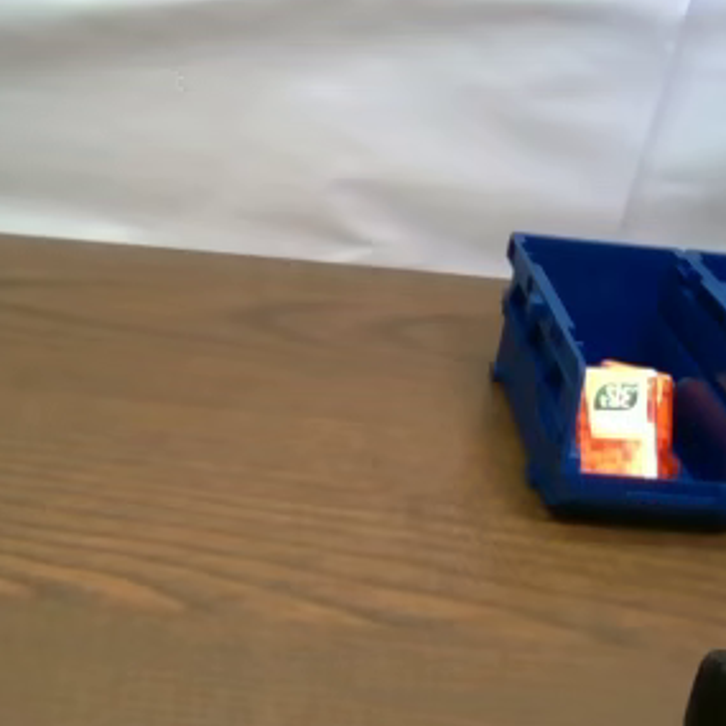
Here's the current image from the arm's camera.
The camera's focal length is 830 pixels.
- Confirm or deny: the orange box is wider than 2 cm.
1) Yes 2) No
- 1
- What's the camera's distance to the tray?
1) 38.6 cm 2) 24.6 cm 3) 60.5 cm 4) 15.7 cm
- 1
